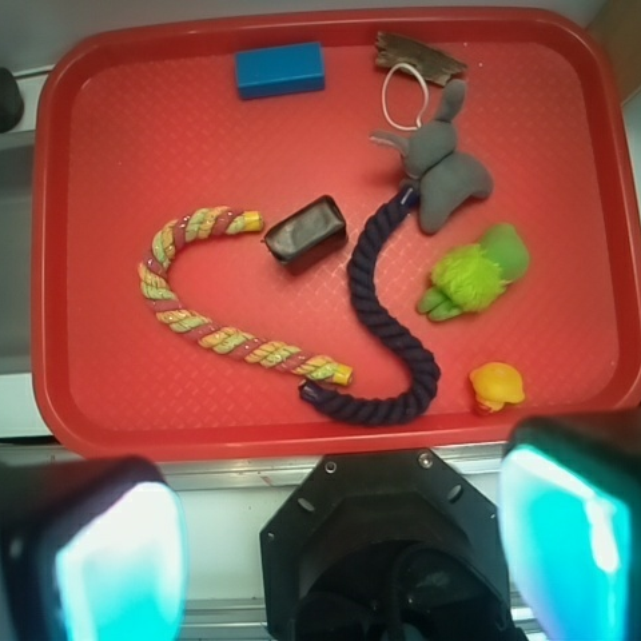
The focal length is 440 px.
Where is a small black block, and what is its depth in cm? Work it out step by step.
Position in the image: (305, 231)
Edge pixels: (274, 256), (341, 215)
Span in the image = √((341 − 274)² + (256 − 215)²) = 79 px
Actual span ≈ 4.4 cm
Distance = focal length × actual span ÷ span in the image = 440 × 4.4 ÷ 79 = 24.5 cm
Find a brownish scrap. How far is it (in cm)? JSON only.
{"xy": [418, 55], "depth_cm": 29.2}
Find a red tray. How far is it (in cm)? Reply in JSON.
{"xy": [62, 160], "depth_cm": 28.5}
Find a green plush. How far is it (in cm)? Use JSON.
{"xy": [476, 274], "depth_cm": 26.3}
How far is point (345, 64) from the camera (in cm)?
29.9
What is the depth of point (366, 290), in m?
0.271
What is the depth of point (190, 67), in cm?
29.5
